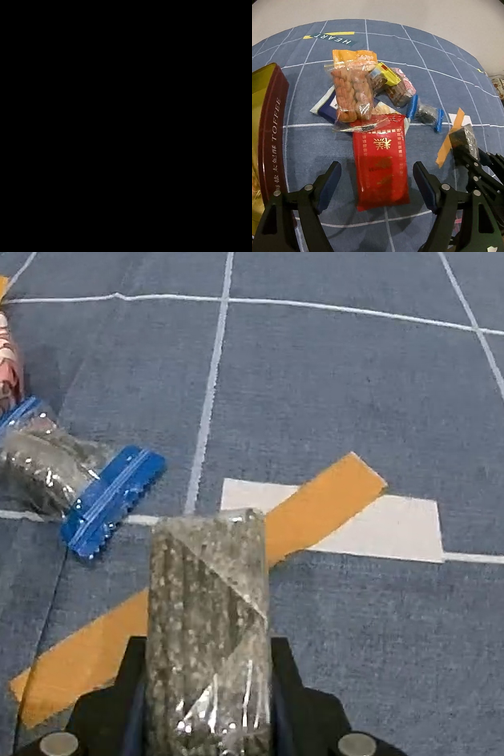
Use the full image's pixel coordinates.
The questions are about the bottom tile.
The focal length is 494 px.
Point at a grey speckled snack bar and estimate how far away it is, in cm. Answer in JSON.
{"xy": [207, 639], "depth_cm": 10.1}
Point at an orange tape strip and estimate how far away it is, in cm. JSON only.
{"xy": [96, 655], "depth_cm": 13.4}
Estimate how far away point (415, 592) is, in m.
0.14
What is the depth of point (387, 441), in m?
0.17
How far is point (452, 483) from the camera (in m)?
0.16
